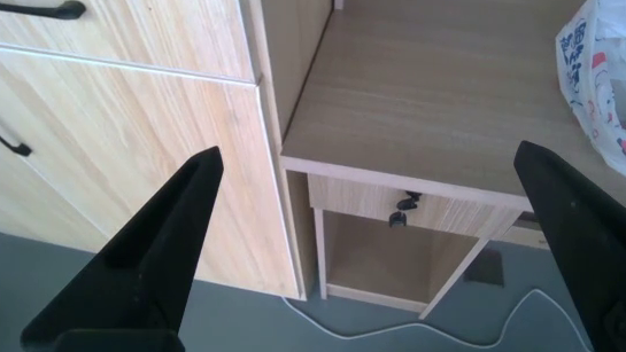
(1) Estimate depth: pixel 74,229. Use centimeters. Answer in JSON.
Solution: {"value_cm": 96.8}
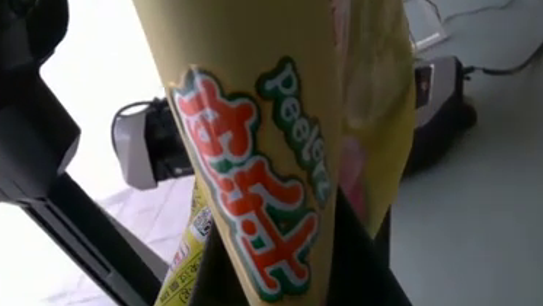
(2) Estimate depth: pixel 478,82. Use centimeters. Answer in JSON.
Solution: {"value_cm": 223.5}
